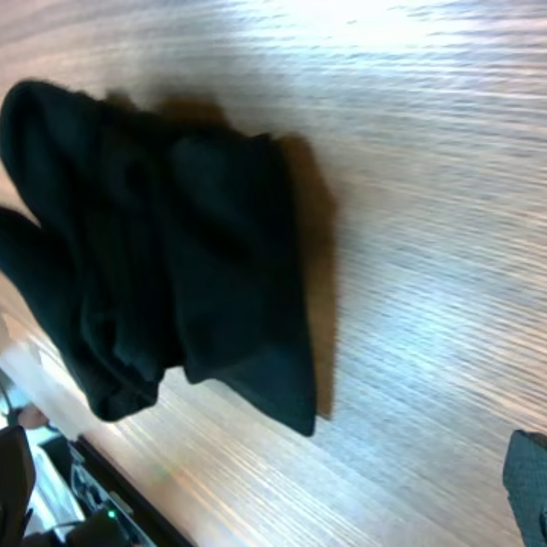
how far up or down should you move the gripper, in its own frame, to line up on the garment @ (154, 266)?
down 0.022 meters
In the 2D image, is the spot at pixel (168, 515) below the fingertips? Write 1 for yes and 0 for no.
1
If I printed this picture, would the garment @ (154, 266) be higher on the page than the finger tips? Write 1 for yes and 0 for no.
1
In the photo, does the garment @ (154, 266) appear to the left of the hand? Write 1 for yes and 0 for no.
1
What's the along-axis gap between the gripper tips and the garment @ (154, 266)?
about 0.138 meters
